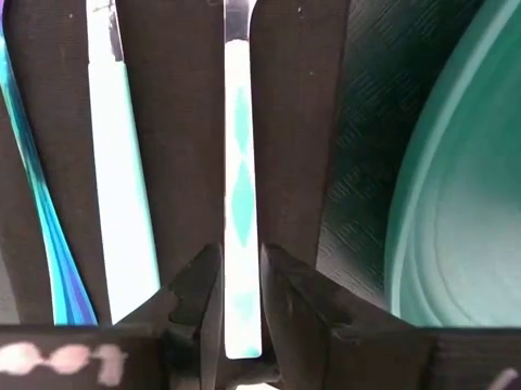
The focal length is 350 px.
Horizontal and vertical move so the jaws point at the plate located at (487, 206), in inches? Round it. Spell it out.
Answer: four inches to the right; zero inches up
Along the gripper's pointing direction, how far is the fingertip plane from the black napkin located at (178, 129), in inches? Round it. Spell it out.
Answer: one inch
